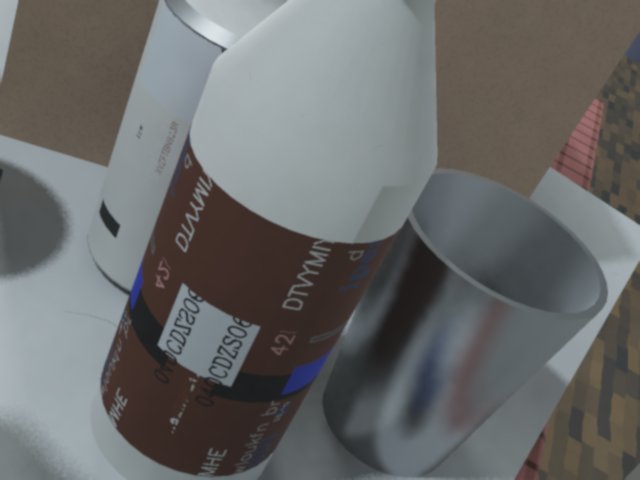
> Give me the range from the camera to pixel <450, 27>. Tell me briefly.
37.6 cm.
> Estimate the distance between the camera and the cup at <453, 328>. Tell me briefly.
27.3 cm from the camera.
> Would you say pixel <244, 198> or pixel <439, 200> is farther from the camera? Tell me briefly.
Pixel <439, 200>, by depth.
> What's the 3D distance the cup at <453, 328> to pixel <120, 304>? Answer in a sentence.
It comes to 14.0 cm.
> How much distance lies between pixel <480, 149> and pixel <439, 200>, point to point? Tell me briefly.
Approximately 10.2 cm.
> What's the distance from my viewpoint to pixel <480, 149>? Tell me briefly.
41.4 cm or so.
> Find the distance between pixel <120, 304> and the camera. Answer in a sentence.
I'd say 33.9 cm.
